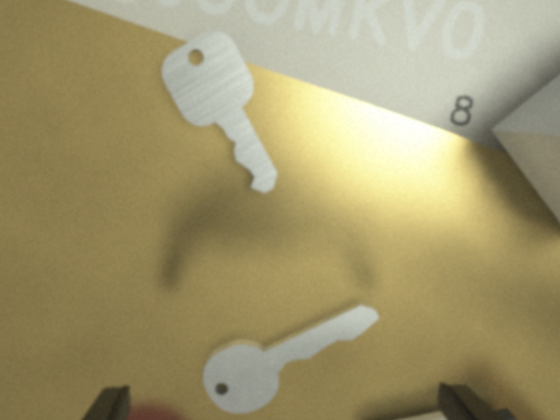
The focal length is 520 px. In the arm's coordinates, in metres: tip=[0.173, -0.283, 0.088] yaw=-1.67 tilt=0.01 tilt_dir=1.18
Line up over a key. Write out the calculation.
Key: at (263, 364)
Going straight down, the gripper lands at: (274, 325)
Offset right in the picture ≈ -0.003 m
Offset up in the picture ≈ -0.010 m
Picture right, in the arm's axes = (cos(yaw), sin(yaw)) = (cos(-1.67), sin(-1.67)) = (-0.099, -0.995)
Picture up, in the arm's axes = (-sin(yaw), cos(yaw)) = (0.995, -0.099)
Move = offset right × picture right + offset up × picture up = -0.003 × (-0.099, -0.995) + (-0.010) × (0.995, -0.099) = (-0.010, 0.004) m
New position = tip + move = (0.173, -0.283) + (-0.010, 0.004) = (0.163, -0.279) m
Length of the move = √((-0.010)² + 0.004²) = 0.011 m
Lined up before the move (within 0.02 m)? 0.011 < 0.02, so yes
